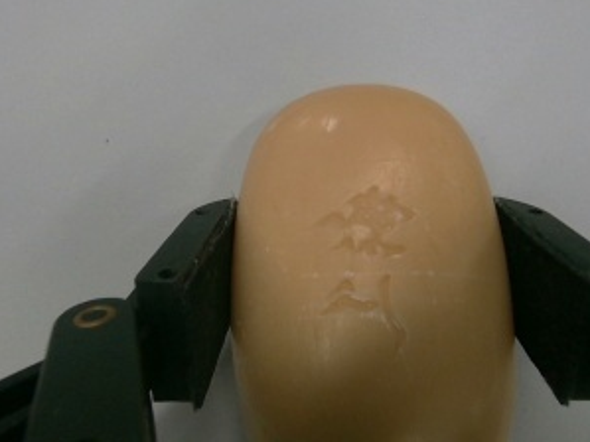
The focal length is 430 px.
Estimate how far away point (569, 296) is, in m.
0.069
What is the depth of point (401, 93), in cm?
9.1
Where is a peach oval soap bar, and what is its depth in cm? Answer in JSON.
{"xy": [373, 334], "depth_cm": 7.0}
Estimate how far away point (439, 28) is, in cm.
12.8
